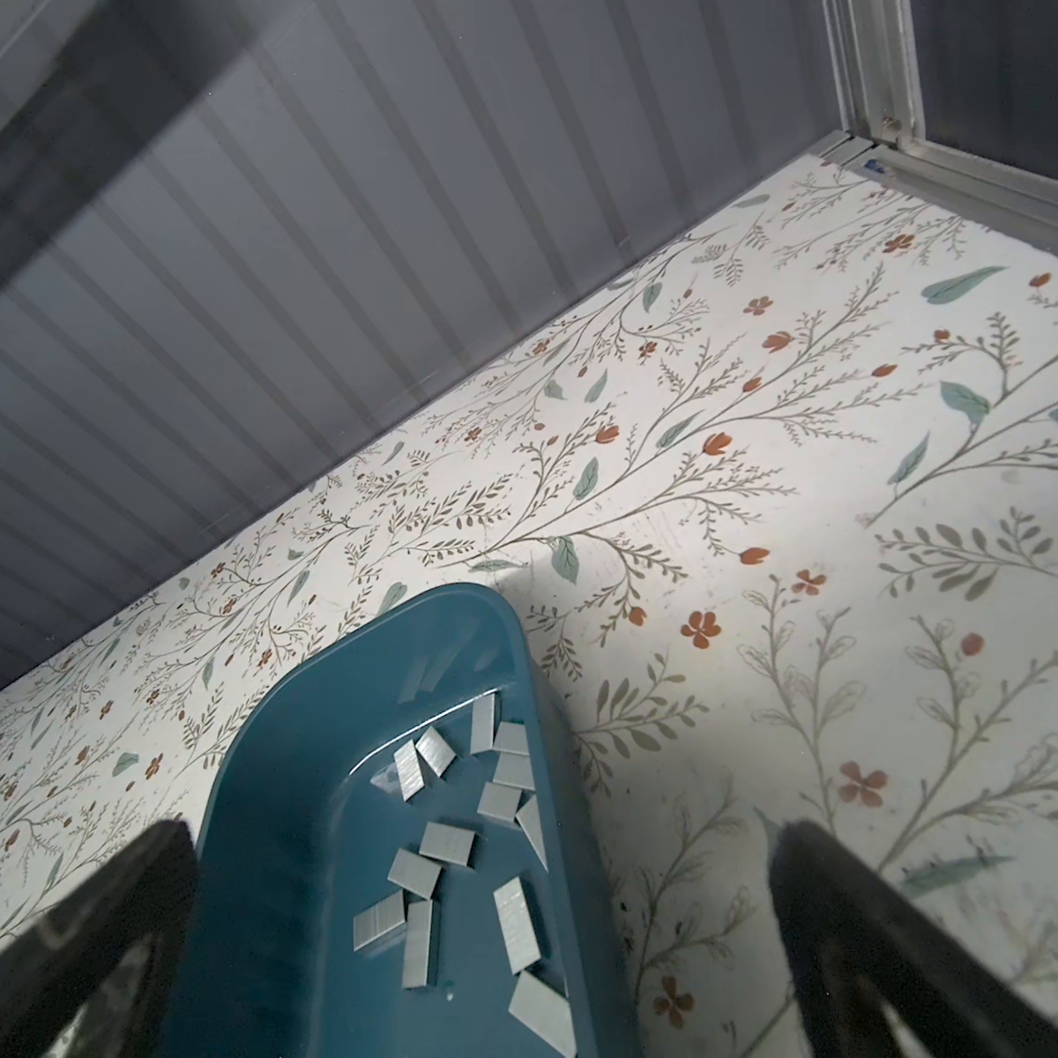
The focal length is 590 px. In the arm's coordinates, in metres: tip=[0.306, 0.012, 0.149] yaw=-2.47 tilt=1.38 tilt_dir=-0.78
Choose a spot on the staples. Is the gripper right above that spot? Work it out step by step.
Staples: at (447, 843)
Spot straight below the gripper: (731, 1039)
Offset right in the picture: about -0.096 m
Offset up in the picture: about 0.072 m
Picture right, in the arm's axes = (cos(yaw), sin(yaw)) = (cos(-2.47), sin(-2.47)) = (-0.783, -0.622)
Picture up, in the arm's axes = (-sin(yaw), cos(yaw)) = (0.622, -0.783)
Move = offset right * picture right + offset up * picture up = -0.096 * (-0.783, -0.622) + 0.072 * (0.622, -0.783) = (0.120, 0.003) m
Goal = tip + move = (0.306, 0.012) + (0.120, 0.003) = (0.426, 0.015) m
Length of the move = sqrt(0.120^2 + 0.003^2) = 0.120 m
Lined up (within 0.02 m)? 0.120 >= 0.02, so no
